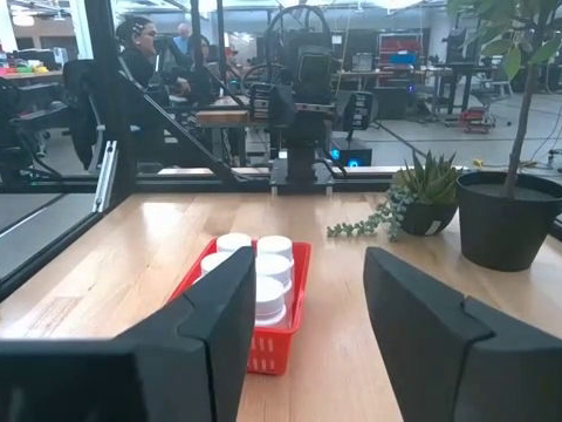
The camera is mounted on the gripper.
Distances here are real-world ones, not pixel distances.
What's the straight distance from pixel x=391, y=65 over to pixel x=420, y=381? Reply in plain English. Around 4495 millimeters.
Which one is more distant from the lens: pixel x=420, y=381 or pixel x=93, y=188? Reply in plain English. That's pixel x=93, y=188.
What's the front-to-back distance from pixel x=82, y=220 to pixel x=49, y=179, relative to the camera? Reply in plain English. I'd say 160 millimeters.
